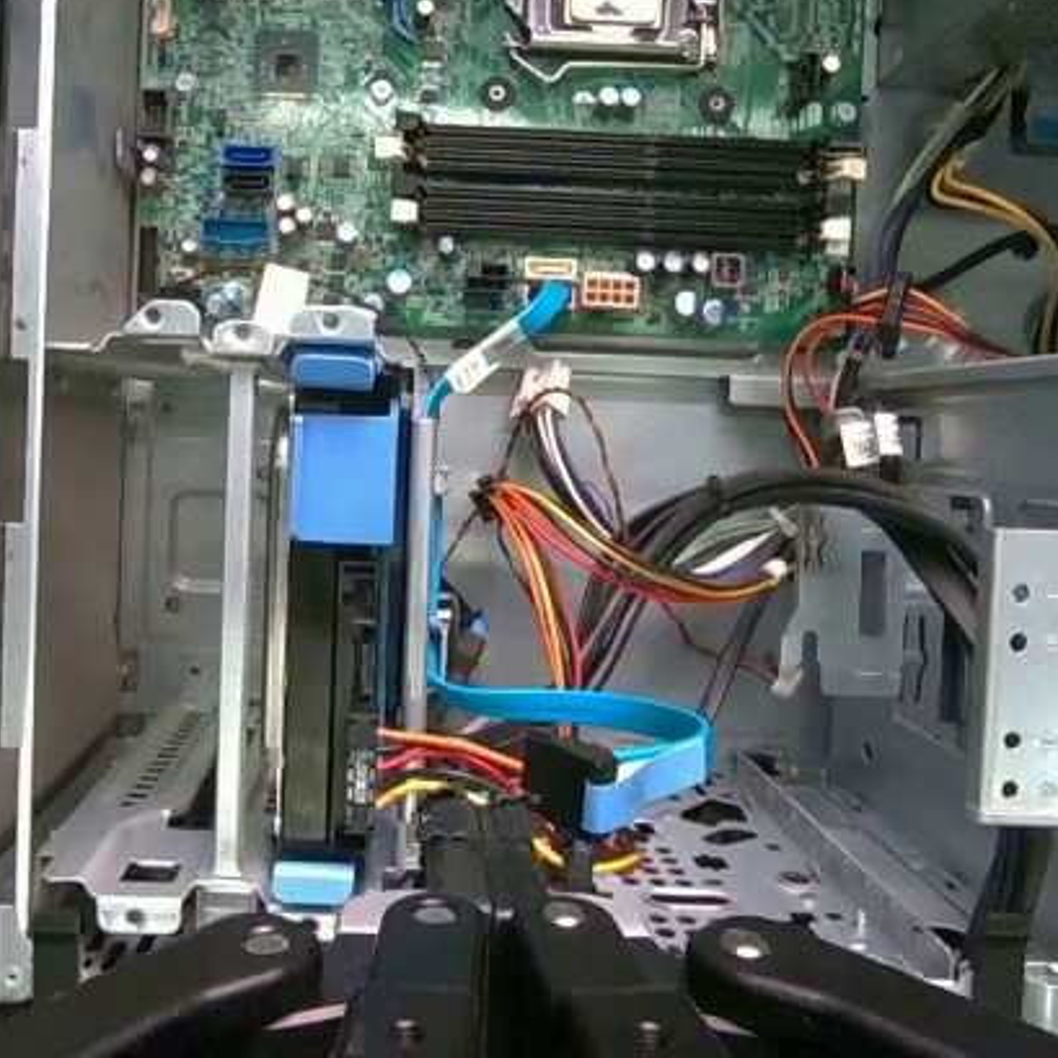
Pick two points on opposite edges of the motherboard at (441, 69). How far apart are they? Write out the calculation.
Real size ≈ 24.8 cm
Endpoints: (146, 60), (862, 83)
Size in the image = √((862 - 146)² + (83 - 60)²) = 716 px
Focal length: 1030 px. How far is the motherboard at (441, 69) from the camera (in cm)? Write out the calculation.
Distance from the camera = focal length × real size / size in the image = 1030 × 24.8 / 716 = 35.7 cm
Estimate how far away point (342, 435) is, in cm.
21.2
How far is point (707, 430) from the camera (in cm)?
36.5
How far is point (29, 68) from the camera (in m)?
0.199
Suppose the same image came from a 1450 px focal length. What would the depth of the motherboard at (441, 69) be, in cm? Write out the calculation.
Distance from the camera = focal length × real size / size in the image = 1450 × 24.8 / 716 = 50.2 cm
